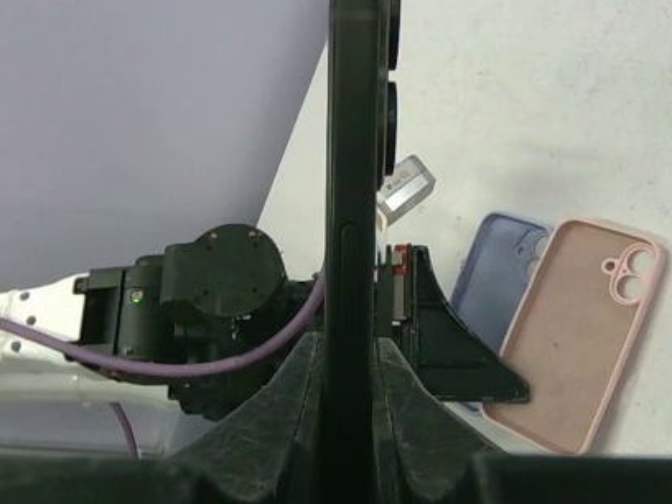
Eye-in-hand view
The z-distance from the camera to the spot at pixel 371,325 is 0.105 m.
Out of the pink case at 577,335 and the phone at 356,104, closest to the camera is the phone.
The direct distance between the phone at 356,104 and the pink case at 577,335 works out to 0.374 m.
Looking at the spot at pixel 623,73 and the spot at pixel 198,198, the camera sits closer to the spot at pixel 623,73.
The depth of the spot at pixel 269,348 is 0.388 m.
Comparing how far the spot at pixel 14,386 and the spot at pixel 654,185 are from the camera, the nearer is the spot at pixel 654,185.
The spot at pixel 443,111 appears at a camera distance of 0.600 m.
